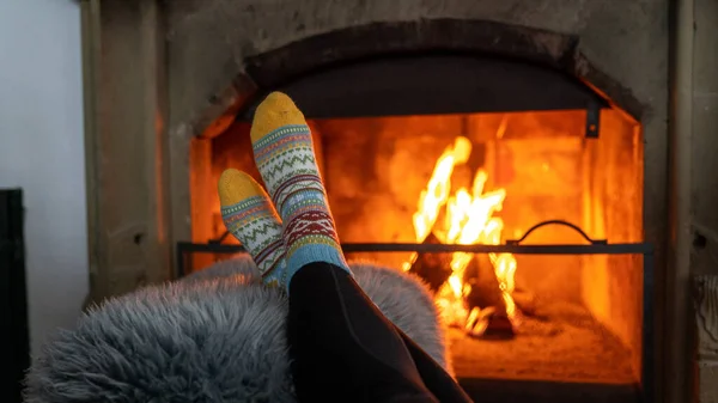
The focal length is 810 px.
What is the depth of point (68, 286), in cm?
163.7
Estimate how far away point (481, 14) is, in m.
1.536
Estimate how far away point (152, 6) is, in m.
1.602
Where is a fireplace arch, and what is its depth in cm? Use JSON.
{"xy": [427, 62], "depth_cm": 164.7}
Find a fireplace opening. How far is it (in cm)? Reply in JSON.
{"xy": [494, 209], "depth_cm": 194.7}
